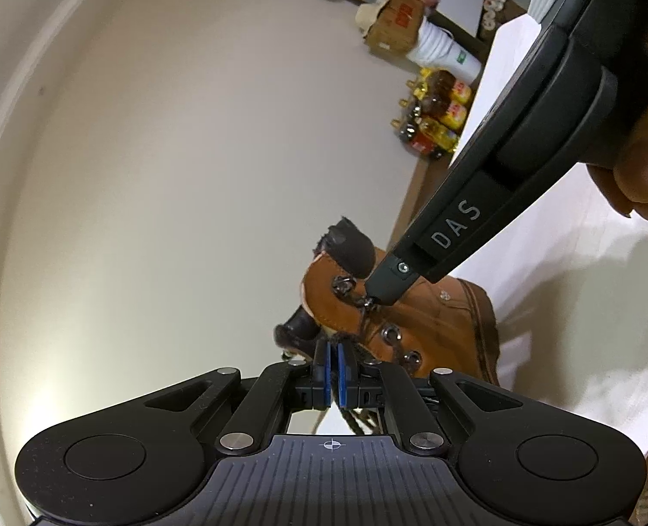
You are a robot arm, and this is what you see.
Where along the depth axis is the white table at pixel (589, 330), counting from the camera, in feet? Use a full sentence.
Measured from the camera, the white table at pixel (589, 330) is 0.6 feet away.
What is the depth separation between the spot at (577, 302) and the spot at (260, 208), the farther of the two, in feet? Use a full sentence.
From the viewpoint, the spot at (260, 208) is farther than the spot at (577, 302) by approximately 5.0 feet.
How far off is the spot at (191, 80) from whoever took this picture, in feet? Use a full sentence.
Judging by eye, the spot at (191, 80) is 5.0 feet from the camera.
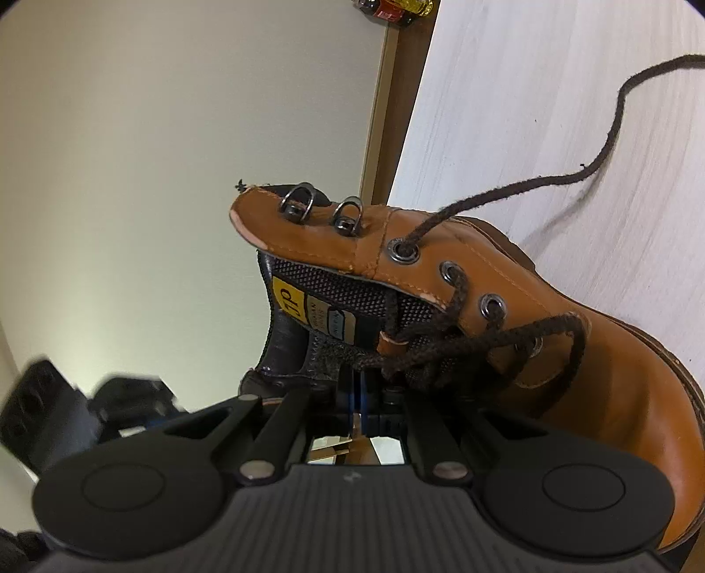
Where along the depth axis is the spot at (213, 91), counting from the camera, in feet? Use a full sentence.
Measured from the camera, the spot at (213, 91) is 3.9 feet away.
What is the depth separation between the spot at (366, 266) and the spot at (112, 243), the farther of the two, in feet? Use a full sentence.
From the viewpoint, the spot at (112, 243) is farther than the spot at (366, 266) by approximately 4.1 feet.
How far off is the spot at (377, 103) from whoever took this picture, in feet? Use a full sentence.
Judging by eye, the spot at (377, 103) is 4.9 feet from the camera.
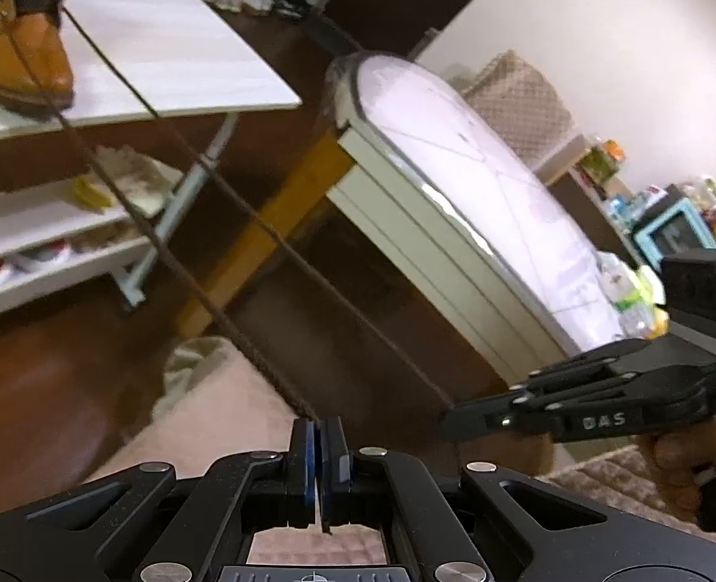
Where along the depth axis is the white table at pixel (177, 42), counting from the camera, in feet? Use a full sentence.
Measured from the camera, the white table at pixel (177, 42) is 2.3 feet away.
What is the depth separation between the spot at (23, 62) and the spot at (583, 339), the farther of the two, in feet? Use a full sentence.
From the viewpoint, the spot at (583, 339) is farther than the spot at (23, 62) by approximately 1.5 feet.
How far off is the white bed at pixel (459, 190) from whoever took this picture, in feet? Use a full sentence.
Judging by eye, the white bed at pixel (459, 190) is 2.7 feet from the camera.
